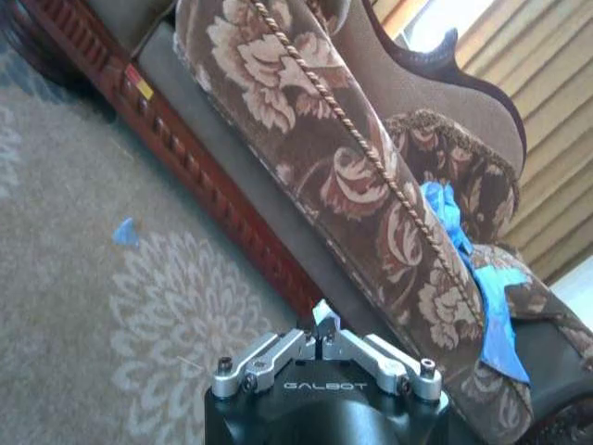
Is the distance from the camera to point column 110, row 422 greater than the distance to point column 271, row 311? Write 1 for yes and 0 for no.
0
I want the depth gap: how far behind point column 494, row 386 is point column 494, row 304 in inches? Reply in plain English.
It's 8.7 inches farther away.
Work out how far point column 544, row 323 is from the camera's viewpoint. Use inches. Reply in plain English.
It's about 44.0 inches away.
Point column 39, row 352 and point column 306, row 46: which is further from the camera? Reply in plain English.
That's point column 306, row 46.
